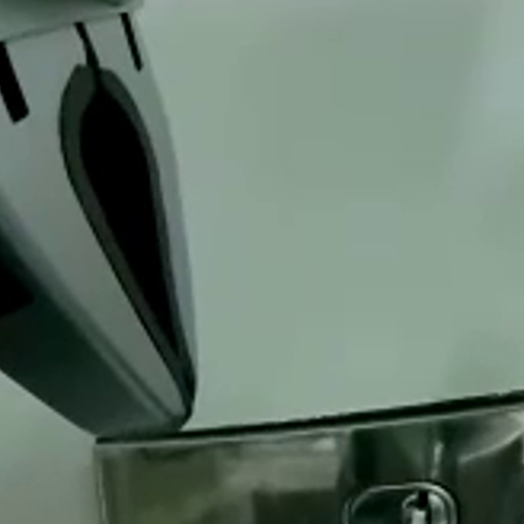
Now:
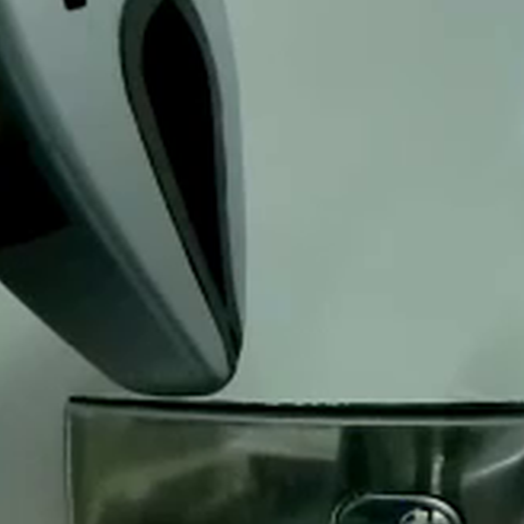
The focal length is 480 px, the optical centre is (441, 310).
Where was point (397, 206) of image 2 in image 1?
[370, 239]
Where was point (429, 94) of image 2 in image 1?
[386, 137]
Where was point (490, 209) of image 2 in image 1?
[450, 233]
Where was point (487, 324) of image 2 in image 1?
[458, 332]
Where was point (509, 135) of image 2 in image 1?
[459, 167]
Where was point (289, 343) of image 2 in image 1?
[289, 368]
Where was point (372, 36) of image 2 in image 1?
[330, 90]
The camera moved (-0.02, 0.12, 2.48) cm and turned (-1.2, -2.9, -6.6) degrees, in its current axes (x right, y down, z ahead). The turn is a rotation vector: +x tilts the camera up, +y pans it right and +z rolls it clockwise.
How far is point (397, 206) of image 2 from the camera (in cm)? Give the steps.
In image 1: (370, 239)
Lens distortion: small
Without the rotation = (370, 239) rotated by (1.2, 2.9, 6.6) degrees = (404, 223)
Parallax in y = 223 - 206 = 17 px
Pixels from centre = 223 - 310 = -87 px
Depth = (focal length × move down - pixels from centre × move ahead) / parallax = (480 × 0.12 - (-87) × 2.48) / 17 = (57.6 - (-215.76)) / 17 = 273.36 / 17 = 16.1 cm
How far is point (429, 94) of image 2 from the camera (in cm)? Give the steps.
In image 1: (386, 137)
Lens distortion: too large to triangulate
Depth by eye ≈ 15.9 cm
